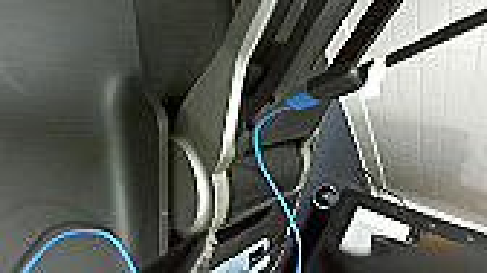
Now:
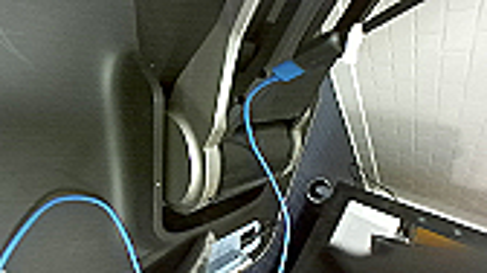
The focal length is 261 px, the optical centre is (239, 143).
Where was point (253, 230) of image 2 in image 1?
[262, 248]
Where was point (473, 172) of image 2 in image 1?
[483, 175]
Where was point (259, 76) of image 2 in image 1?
[268, 101]
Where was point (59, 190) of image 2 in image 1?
[62, 223]
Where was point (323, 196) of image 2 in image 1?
[329, 201]
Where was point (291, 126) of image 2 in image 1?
[300, 145]
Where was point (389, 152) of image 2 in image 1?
[395, 155]
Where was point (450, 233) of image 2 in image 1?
[462, 239]
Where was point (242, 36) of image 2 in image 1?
[247, 62]
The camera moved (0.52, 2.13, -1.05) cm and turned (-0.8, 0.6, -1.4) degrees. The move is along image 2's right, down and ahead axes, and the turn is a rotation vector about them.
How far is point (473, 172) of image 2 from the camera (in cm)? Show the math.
Match in image 1: (483, 175)
Lens distortion: small
Corrected for the turn = (483, 175) rotated by (0.8, -0.6, 1.4) degrees = (477, 177)
Parallax in y = 177 - 172 = 5 px, too small to triangulate
Depth by eye ≈ 126.1 cm
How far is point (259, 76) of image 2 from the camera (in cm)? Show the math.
Match in image 1: (268, 101)
Lens distortion: small
Corrected for the turn = (268, 101) rotated by (0.8, -0.6, 1.4) degrees = (266, 98)
Parallax in y = 98 - 76 = 22 px
Pixels from centre = 98 - 143 = -45 px
Depth = (focal length * move down - pixels from centre * move ahead) / parallax = (261 * 2.13 - (-45) * (-1.05)) / 22 = (555.93 - 47.25) / 22 = 508.68 / 22 = 23.1 cm
